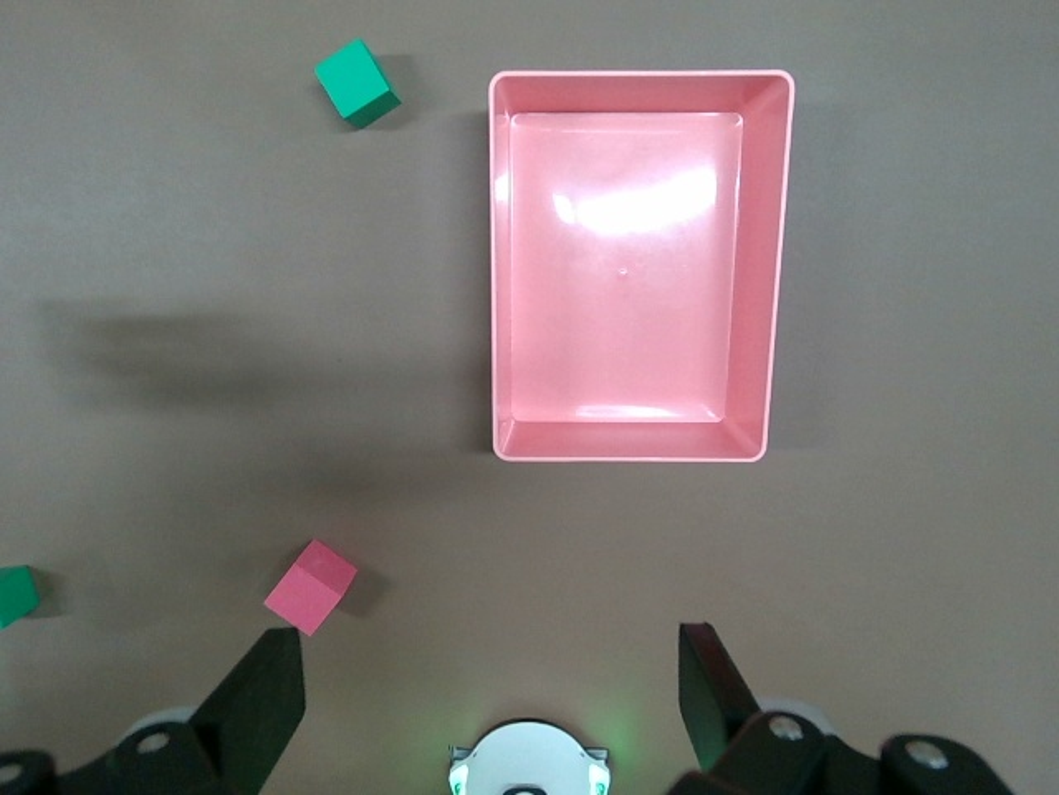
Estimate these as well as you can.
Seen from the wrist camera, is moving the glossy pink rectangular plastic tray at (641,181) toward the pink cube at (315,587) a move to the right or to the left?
left
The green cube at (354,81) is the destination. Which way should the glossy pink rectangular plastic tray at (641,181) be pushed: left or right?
left
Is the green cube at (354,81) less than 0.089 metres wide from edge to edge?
yes
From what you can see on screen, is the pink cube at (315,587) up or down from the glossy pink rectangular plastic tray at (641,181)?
down
